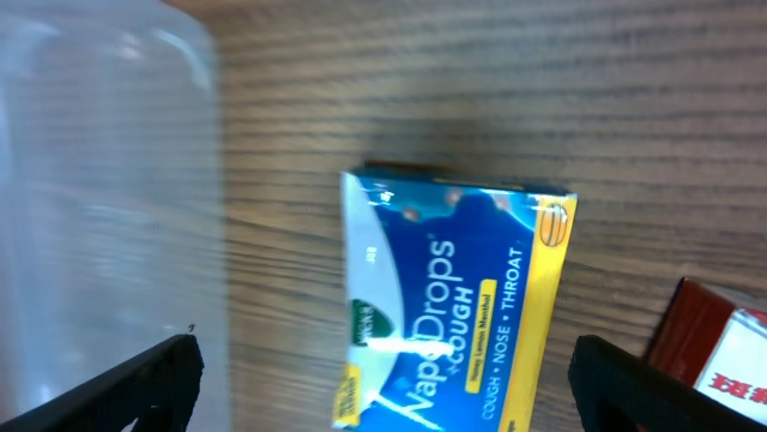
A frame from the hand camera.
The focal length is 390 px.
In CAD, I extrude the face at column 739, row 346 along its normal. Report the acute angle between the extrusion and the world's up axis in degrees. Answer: 2
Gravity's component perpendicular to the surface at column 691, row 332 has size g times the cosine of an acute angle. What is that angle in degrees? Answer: 88
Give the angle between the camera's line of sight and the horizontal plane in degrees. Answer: 74
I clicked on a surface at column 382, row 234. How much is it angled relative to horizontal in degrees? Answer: 2
